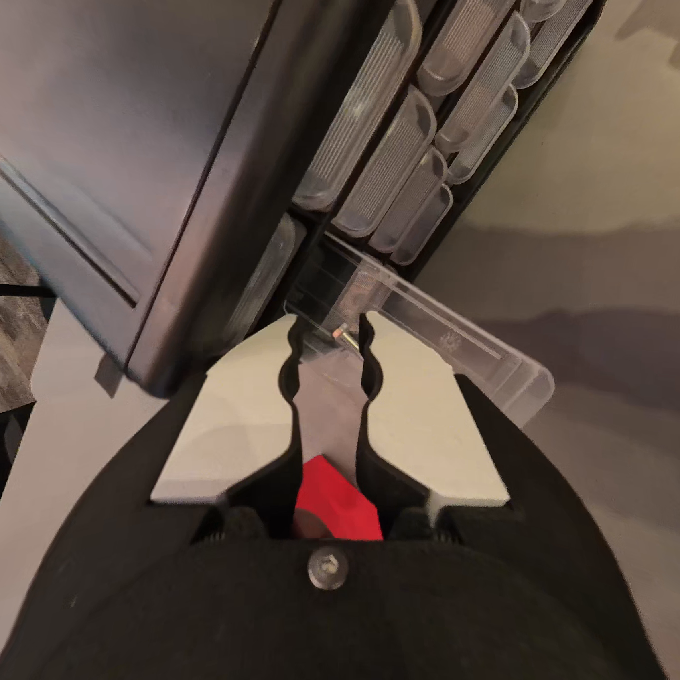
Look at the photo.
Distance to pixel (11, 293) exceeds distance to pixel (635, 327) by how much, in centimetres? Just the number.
112.3

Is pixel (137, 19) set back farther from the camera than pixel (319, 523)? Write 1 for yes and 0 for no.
0

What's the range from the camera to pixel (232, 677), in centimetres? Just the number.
3.8

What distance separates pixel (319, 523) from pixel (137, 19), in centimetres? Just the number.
26.4

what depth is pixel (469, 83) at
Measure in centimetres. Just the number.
15.2

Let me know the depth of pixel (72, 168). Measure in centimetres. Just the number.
9.9

